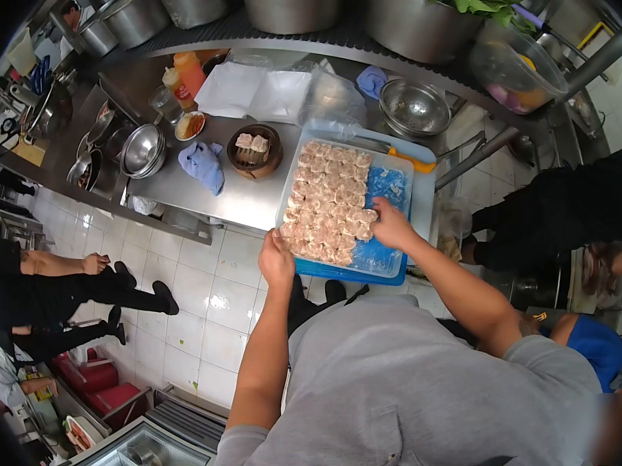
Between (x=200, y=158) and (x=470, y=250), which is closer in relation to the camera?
(x=200, y=158)

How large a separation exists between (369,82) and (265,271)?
2.101 ft

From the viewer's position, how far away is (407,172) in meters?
0.58

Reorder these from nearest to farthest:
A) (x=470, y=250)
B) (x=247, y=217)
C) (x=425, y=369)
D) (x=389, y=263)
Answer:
(x=425, y=369) < (x=389, y=263) < (x=247, y=217) < (x=470, y=250)

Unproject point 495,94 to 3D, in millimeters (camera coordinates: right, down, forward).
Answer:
(236, -181, 202)

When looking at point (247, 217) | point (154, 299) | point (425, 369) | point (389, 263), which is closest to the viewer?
point (425, 369)

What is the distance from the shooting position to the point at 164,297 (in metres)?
1.39

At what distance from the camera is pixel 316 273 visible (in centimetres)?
56.9

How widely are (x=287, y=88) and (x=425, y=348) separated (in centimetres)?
76.2

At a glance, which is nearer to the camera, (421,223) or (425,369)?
(425,369)

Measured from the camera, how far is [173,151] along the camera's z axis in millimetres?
713

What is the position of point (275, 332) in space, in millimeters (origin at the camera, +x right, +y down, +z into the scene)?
(-68, 185, 418)

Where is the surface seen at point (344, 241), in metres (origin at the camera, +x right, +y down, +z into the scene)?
(0.075, 0.020, 0.541)

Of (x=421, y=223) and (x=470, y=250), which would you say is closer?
(x=421, y=223)

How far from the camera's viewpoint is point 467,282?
34.1cm

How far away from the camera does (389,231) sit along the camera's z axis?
439 millimetres

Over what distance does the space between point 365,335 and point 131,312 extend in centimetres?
181.8

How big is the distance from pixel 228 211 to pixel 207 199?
0.09 metres

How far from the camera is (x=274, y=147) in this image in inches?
23.86

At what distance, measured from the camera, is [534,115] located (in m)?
0.20

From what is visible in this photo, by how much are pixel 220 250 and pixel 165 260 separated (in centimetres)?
44.3

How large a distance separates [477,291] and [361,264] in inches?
11.36

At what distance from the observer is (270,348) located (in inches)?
15.37
